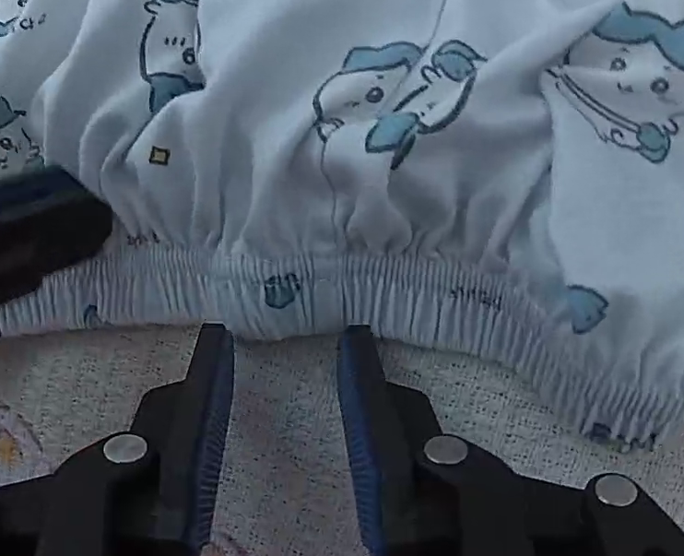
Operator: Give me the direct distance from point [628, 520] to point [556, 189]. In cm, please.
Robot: It's about 6.3 centimetres.
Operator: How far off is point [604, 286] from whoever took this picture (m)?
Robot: It's 0.104 metres away.
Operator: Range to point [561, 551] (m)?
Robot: It's about 0.077 metres away.
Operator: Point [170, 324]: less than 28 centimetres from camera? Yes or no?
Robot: yes
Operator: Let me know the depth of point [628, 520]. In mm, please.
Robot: It's about 72 millimetres away.
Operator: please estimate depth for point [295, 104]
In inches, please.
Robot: It's roughly 4.5 inches from the lens.
